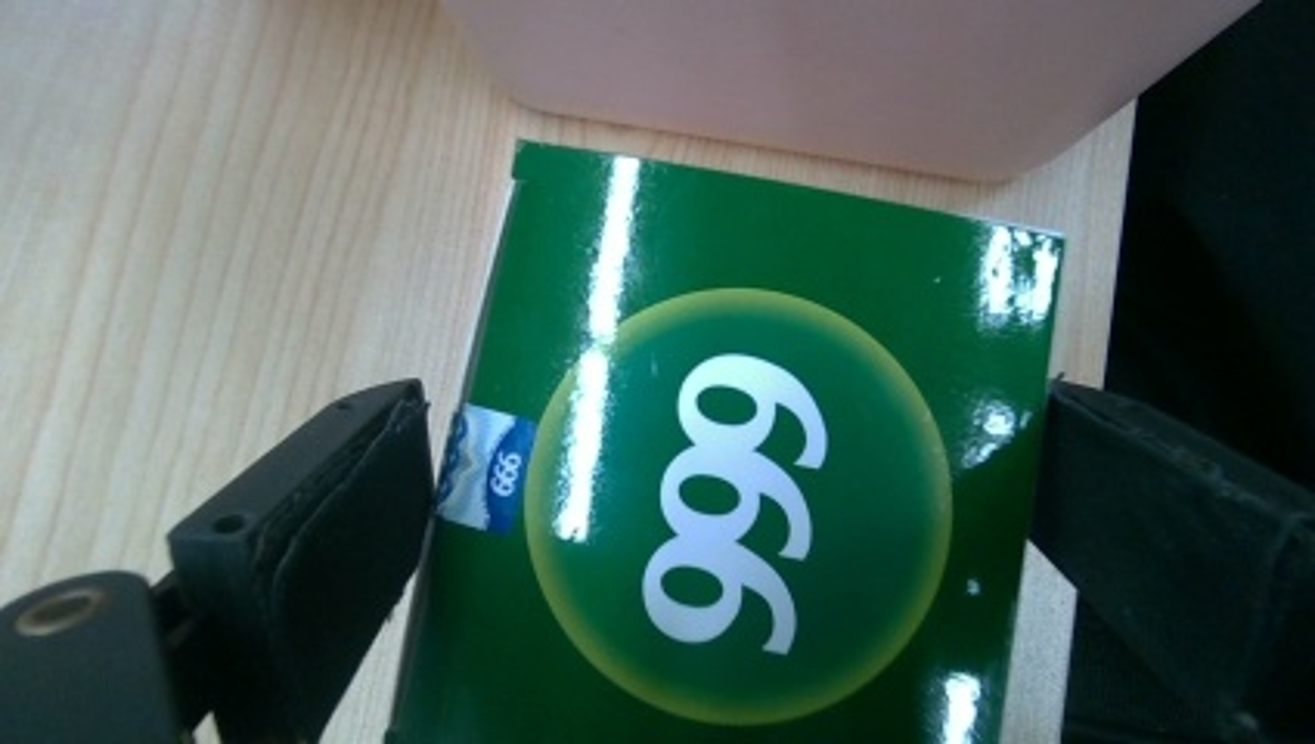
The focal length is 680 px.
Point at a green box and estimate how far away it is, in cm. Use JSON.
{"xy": [724, 559], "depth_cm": 8.7}
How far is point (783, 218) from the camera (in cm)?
9.2
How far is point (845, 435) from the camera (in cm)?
8.9
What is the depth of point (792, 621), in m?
0.09
